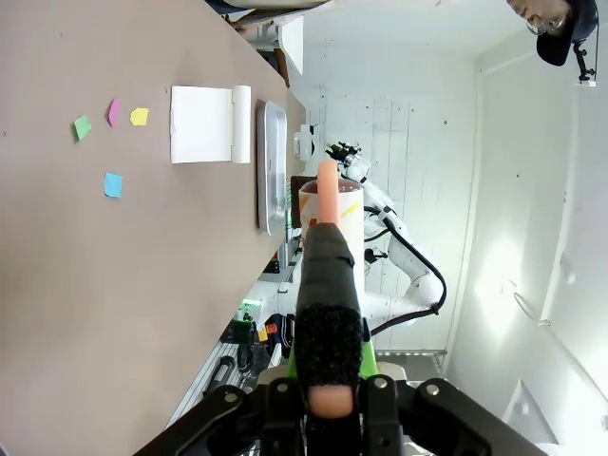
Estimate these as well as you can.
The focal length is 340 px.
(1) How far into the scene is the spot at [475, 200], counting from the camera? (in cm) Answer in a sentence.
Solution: Seen from the camera, the spot at [475, 200] lies at a depth of 361.9 centimetres.
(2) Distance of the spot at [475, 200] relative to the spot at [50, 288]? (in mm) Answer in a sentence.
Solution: From the spot at [50, 288] to the spot at [475, 200] it is 4054 millimetres.
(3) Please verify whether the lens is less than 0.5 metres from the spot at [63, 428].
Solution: yes
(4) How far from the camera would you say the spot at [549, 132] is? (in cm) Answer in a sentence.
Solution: The camera sees the spot at [549, 132] at a depth of 201.2 centimetres.
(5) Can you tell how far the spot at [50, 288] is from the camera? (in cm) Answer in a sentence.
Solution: Looking through the camera, the spot at [50, 288] is about 21.9 centimetres away.
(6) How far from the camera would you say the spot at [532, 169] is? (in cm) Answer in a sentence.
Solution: The spot at [532, 169] is at a depth of 230.7 centimetres.
